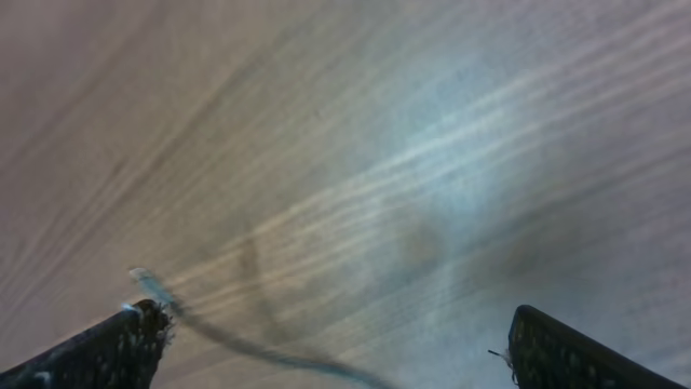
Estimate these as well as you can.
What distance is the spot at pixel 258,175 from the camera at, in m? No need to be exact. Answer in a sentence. From the viewpoint of this photo, the spot at pixel 258,175 is 0.27 m away.
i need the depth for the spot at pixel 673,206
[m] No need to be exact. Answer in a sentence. The camera depth at the spot at pixel 673,206 is 0.18 m.
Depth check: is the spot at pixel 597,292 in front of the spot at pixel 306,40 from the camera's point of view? Yep
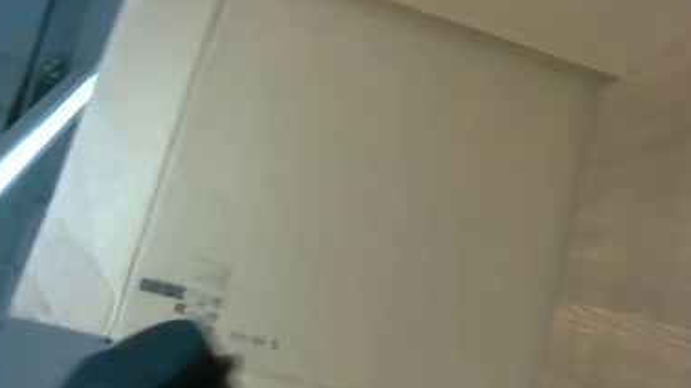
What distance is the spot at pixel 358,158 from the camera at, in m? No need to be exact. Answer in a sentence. From the viewpoint of this photo, the spot at pixel 358,158 is 1.02 m away.
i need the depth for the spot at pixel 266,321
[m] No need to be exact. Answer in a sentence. The camera depth at the spot at pixel 266,321 is 0.98 m.
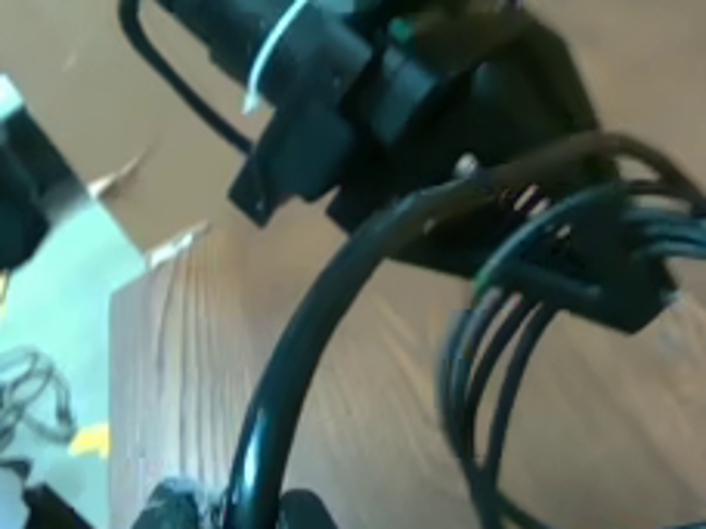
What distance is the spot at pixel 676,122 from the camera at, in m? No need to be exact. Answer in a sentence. From the viewpoint of this photo, the spot at pixel 676,122 is 0.77 m away.
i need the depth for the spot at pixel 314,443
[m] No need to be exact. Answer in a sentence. The camera depth at the spot at pixel 314,443 is 0.70 m.
